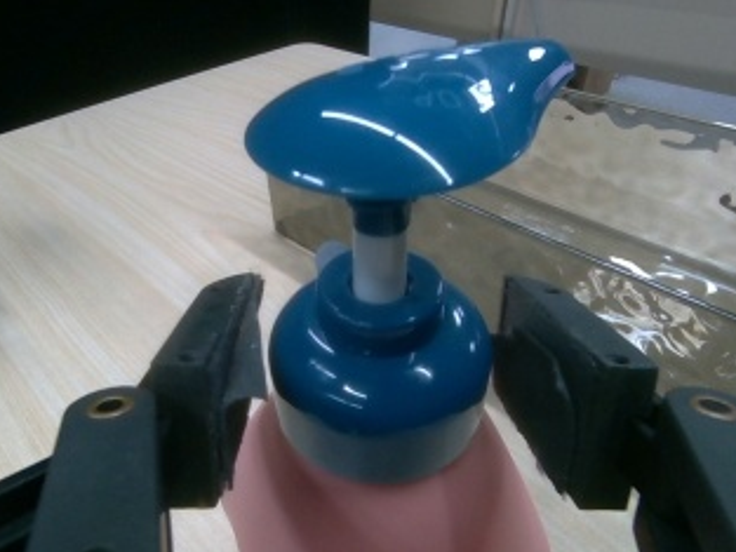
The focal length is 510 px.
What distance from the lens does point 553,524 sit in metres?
0.191

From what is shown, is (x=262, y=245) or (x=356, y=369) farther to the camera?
(x=262, y=245)

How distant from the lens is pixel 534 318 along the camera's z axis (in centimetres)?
8.6

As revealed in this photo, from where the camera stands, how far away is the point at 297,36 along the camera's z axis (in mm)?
1466

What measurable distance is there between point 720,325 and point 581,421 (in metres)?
0.125

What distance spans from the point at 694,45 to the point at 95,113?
1472 millimetres

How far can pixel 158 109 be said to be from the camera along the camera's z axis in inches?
19.67

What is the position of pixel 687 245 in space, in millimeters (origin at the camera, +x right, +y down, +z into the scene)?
(188, -18, 315)

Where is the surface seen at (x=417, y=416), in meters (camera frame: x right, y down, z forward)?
(0.007, 0.019, 0.070)

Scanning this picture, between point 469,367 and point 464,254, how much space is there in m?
0.154

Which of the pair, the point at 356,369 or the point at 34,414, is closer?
the point at 356,369

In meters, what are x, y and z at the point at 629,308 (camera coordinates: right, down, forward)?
(0.091, 0.012, 0.186)

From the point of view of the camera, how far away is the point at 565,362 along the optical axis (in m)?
0.077

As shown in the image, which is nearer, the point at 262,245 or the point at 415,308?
the point at 415,308

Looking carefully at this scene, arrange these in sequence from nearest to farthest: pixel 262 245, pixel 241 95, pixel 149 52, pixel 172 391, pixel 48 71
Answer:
pixel 172 391 < pixel 262 245 < pixel 241 95 < pixel 48 71 < pixel 149 52

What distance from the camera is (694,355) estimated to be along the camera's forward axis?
0.590 feet

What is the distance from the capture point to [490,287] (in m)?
0.226

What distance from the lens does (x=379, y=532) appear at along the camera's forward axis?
77 mm

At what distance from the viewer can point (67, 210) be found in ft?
1.165

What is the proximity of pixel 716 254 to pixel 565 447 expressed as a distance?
290 mm

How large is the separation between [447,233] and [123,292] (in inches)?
7.45

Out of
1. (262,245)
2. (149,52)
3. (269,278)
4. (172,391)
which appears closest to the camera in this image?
(172,391)

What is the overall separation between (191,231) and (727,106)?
1.724 m
